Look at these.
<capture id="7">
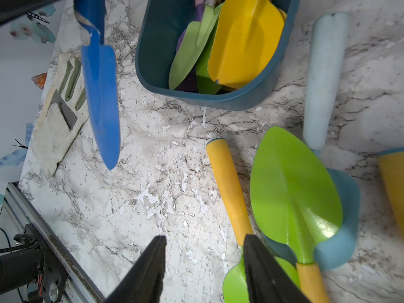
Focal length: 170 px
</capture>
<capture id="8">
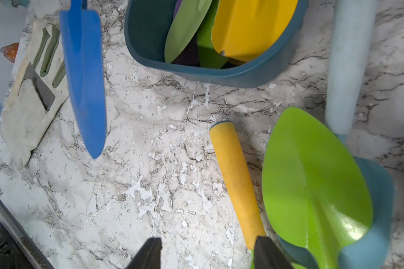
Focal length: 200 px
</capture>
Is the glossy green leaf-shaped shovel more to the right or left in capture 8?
Right.
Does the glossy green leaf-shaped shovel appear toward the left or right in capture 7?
Right.
